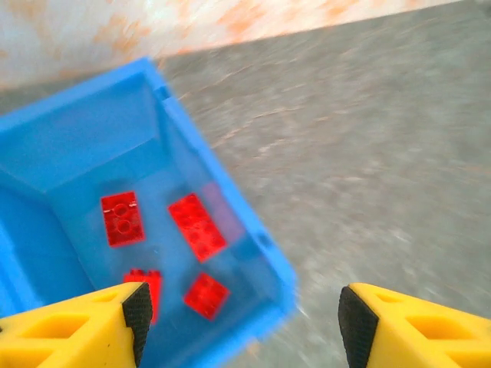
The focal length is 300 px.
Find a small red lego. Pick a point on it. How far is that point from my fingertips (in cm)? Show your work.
Where the fingertips would meet: pixel (245, 296), depth ≈ 9.4 cm
Small red lego: pixel (207, 295), depth ≈ 28.0 cm
Forward = object depth - fingertip depth = 28.0 - 9.4 = 18.6 cm
Right of the fingertips ≈ -3.3 cm
Down from the fingertips ≈ 6.9 cm
Total distance = √(forward² + right² + down²) = √(18.6² + (-3.3)² + 6.9²) = 20.1 cm
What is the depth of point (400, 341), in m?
0.060
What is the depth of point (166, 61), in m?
0.374
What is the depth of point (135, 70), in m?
0.236
